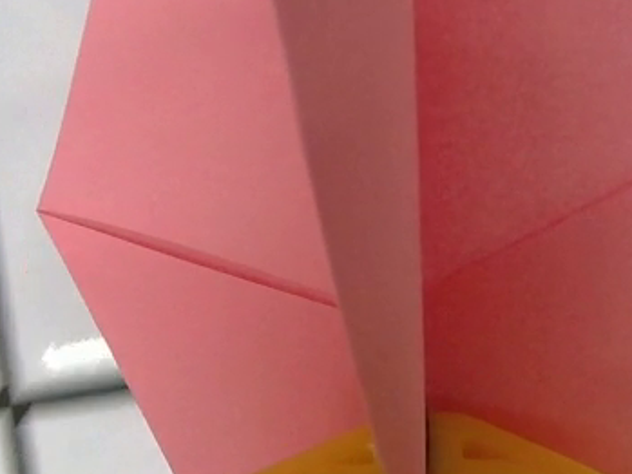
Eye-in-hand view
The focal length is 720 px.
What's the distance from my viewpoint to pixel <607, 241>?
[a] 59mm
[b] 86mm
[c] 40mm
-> [b]
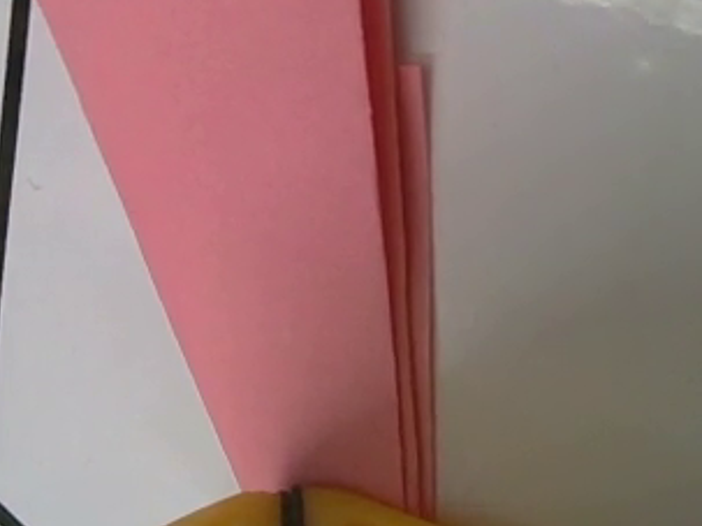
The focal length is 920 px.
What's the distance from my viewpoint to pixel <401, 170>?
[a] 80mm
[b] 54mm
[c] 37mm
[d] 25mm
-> [a]
